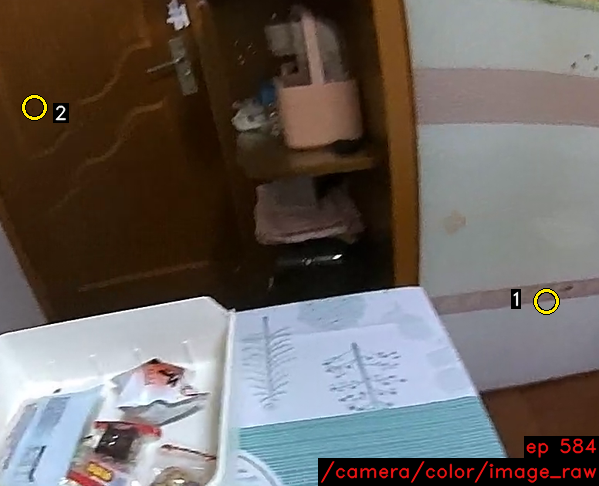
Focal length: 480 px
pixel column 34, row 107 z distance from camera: 135.0cm.
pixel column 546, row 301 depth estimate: 111.7cm.
